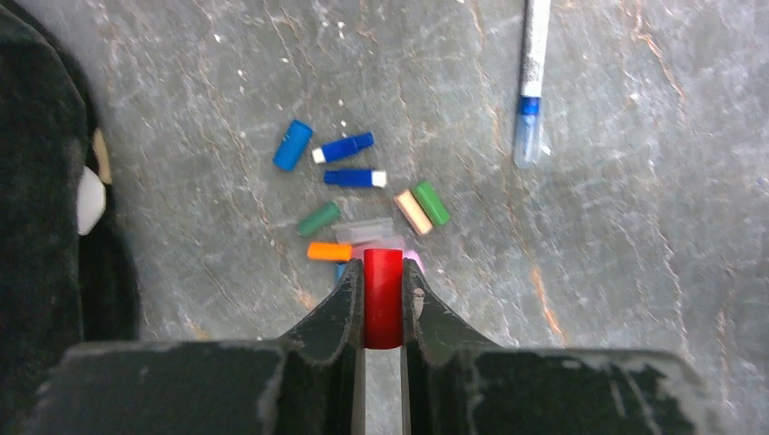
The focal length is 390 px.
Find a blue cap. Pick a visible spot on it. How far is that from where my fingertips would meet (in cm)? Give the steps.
Where the fingertips would meet: at (385, 267), depth: about 14.9 cm
Blue cap: at (297, 136), depth: about 25.4 cm
Forward = object depth - fingertip depth = 25.4 - 14.9 = 10.5 cm
Right of the fingertips: about -5.8 cm
Down from the fingertips: about -7.2 cm
Distance = sqrt(forward^2 + right^2 + down^2) = sqrt(10.5^2 + (-5.8)^2 + (-7.2)^2) = 14.0 cm
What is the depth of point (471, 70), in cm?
24.3
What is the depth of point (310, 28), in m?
0.25
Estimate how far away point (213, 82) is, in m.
0.27
